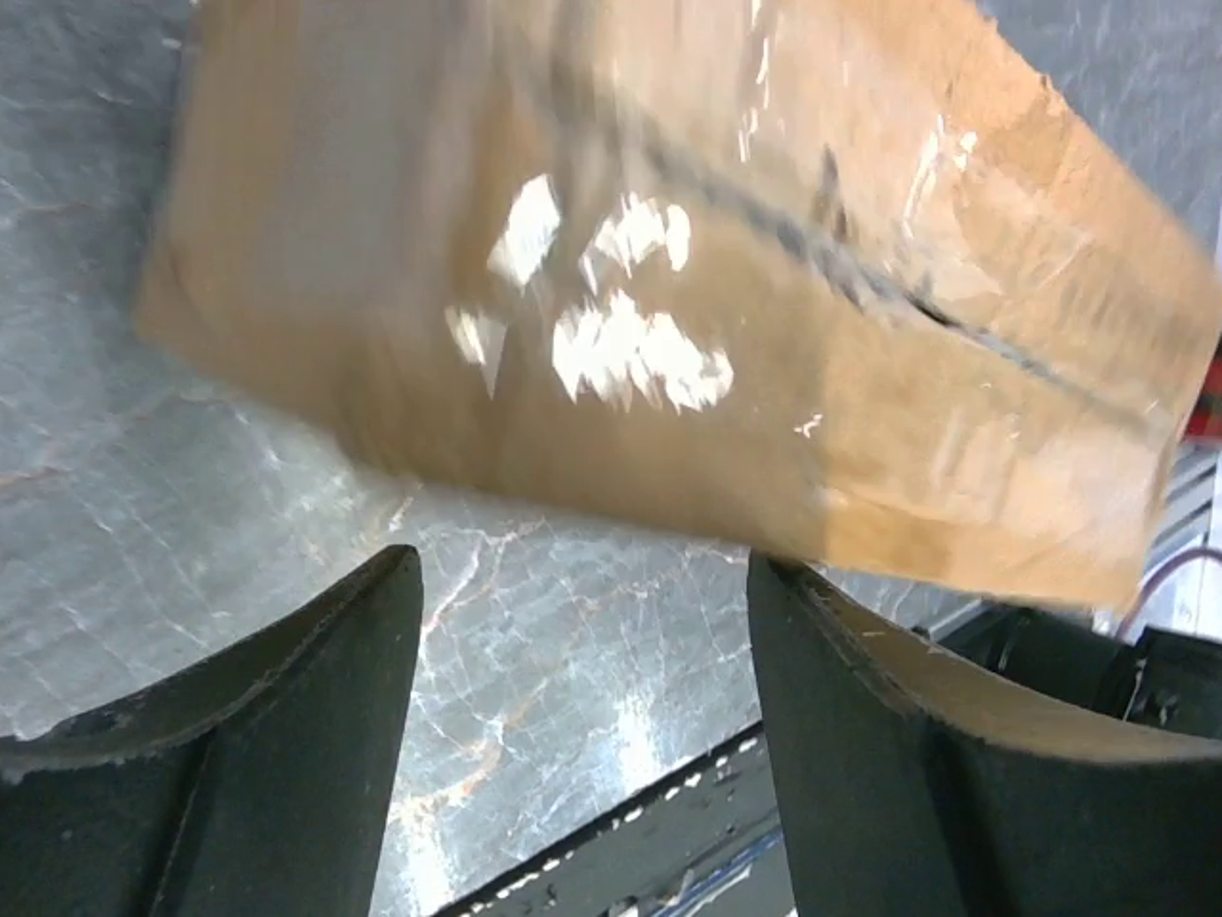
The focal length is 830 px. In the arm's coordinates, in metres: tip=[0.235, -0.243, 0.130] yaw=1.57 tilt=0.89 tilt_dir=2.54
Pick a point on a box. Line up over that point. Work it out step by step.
Box: at (722, 272)
Spot straight below the gripper: (354, 462)
Error right in the image ≈ -0.006 m (as if seen from straight overhead; perspective puts the point's pixel right of the landing spot)
Error up in the image ≈ 0.050 m
Image right, in the arm's axes = (cos(yaw), sin(yaw)) = (cos(1.57), sin(1.57)) = (0.001, 1.000)
Image up, in the arm's axes = (-sin(yaw), cos(yaw)) = (-1.000, 0.001)
Move = error right * image right + error up * image up = -0.006 * (0.001, 1.000) + 0.050 * (-1.000, 0.001) = (-0.050, -0.006) m
New position = tip + move = (0.235, -0.243) + (-0.050, -0.006) = (0.185, -0.249) m
Length of the move = sqrt((-0.050)^2 + (-0.006)^2) = 0.050 m
Lined up already (within 0.02 m)? 0.050 >= 0.02, so no
